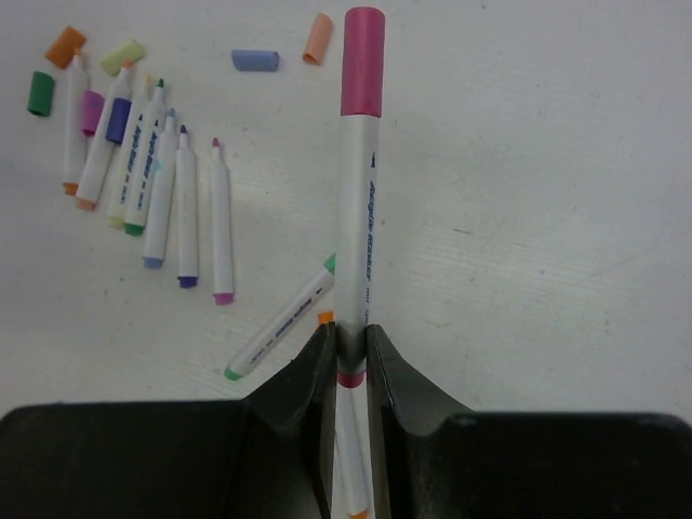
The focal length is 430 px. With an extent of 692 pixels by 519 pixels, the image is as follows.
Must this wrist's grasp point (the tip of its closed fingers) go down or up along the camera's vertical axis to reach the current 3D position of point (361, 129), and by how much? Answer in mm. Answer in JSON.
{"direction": "up", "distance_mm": 60}

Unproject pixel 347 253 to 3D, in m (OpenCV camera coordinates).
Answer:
(-0.002, -0.004, 0.138)

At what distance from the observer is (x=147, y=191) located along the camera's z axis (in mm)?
291

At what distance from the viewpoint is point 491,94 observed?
26.5 cm

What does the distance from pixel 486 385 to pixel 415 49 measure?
0.711 feet

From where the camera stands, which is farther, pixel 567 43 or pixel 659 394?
pixel 567 43

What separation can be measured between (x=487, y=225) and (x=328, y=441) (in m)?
0.192

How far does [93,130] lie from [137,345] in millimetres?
159

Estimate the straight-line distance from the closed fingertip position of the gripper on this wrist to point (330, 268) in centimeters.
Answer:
11.2

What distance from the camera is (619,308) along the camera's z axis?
0.791ft

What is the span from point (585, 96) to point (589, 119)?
0.015 metres

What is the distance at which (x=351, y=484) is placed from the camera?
0.250m

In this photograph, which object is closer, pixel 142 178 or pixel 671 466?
pixel 671 466

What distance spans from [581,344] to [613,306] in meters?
0.029

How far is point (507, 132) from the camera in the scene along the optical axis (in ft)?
0.858

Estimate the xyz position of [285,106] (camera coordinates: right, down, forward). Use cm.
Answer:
(-4.6, -10.8, 28.7)

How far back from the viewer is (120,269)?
0.294 m

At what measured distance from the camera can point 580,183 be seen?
25.2 cm

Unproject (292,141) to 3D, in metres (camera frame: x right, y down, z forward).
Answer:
(-0.041, -0.083, 0.283)

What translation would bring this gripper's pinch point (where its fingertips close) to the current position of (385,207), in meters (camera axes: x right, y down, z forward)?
(0.021, -0.055, 0.119)

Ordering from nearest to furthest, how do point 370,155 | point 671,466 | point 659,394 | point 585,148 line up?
point 671,466 < point 370,155 < point 659,394 < point 585,148

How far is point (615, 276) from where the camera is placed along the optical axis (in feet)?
0.798

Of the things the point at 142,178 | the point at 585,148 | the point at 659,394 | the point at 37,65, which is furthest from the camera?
the point at 37,65

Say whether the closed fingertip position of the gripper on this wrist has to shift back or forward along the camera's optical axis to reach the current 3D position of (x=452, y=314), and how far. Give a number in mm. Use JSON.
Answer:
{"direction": "forward", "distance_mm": 106}

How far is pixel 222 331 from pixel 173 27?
0.735 feet

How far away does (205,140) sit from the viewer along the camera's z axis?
294 millimetres

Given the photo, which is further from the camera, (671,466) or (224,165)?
(224,165)
